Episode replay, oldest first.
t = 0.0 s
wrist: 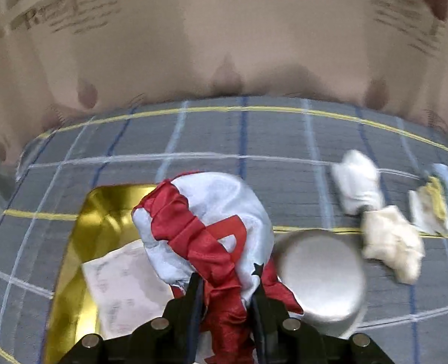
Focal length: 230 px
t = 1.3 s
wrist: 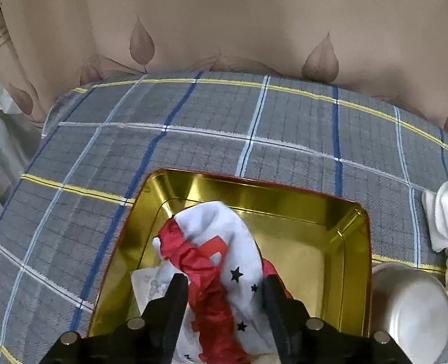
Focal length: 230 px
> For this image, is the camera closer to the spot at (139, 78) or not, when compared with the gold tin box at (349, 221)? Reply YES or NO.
NO
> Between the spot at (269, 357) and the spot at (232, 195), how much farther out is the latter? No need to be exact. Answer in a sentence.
Depth difference is 0.08 meters.
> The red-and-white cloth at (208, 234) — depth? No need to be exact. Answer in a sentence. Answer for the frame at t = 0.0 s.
I'd estimate 0.11 meters.
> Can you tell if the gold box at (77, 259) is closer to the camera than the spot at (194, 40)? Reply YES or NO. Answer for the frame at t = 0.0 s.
YES
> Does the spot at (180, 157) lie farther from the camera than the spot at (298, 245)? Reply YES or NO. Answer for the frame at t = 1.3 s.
YES
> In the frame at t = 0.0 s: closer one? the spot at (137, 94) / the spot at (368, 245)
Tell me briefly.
The spot at (368, 245).
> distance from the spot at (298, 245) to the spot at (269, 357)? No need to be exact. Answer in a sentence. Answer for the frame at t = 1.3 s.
That's roughly 0.10 meters.
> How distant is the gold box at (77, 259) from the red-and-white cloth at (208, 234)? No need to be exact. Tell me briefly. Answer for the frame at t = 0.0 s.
0.18 meters
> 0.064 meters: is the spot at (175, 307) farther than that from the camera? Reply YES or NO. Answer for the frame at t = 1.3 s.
YES
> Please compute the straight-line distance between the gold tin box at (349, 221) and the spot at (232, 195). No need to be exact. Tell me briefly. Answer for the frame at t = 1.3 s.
Roughly 0.10 meters.
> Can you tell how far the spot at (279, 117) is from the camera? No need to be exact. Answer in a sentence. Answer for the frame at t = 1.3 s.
It's about 0.28 meters away.
